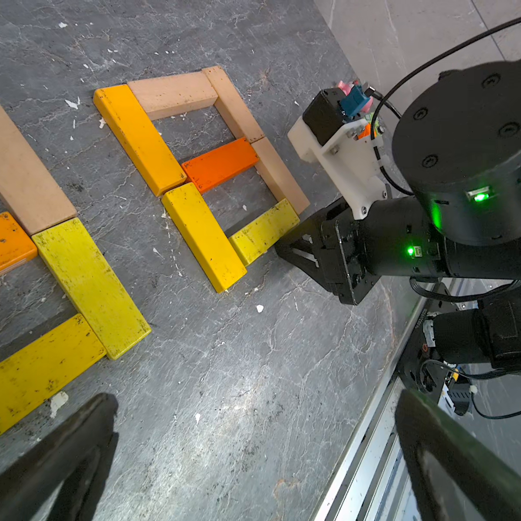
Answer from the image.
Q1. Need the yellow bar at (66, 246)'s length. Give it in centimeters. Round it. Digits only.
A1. 9

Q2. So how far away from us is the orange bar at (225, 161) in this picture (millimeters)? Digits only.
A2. 288

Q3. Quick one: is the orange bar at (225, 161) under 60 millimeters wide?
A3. yes

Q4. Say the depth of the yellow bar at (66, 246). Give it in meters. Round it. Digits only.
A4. 0.19

